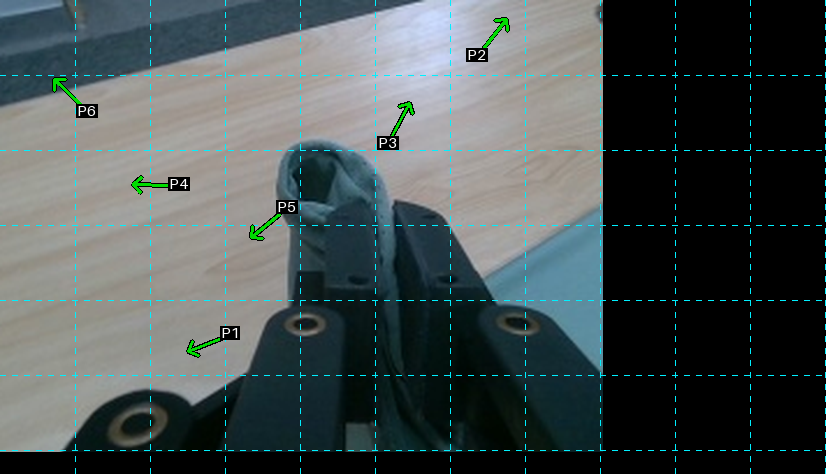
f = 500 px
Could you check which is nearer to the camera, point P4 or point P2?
Point P4
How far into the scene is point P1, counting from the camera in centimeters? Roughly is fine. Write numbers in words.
Twenty-six centimetres
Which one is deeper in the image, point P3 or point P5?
Point P3
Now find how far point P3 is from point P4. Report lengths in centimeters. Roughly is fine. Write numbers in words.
Nineteen centimetres
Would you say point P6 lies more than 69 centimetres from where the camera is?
Yes
